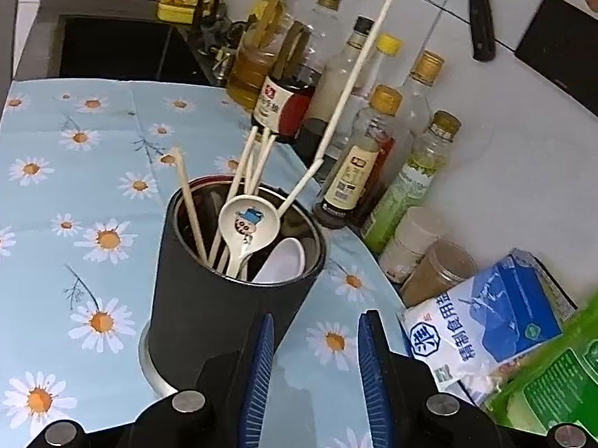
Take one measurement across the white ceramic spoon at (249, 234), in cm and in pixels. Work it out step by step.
True size ≈ 4.1 cm
Endpoints: (222, 238), (278, 231)
Size in pixels = √((278 - 222)² + (238 - 231)²) = 56 px
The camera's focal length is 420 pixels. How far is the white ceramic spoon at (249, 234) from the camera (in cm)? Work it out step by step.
Depth = focal length · true size / size in pixels = 420 · 4.1 / 56 = 30.7 cm
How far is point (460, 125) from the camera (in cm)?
47.6
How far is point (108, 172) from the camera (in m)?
0.494
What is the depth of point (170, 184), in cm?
52.4
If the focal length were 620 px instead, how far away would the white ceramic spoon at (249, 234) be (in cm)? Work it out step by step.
Depth = focal length · true size / size in pixels = 620 · 4.1 / 56 = 45.4 cm
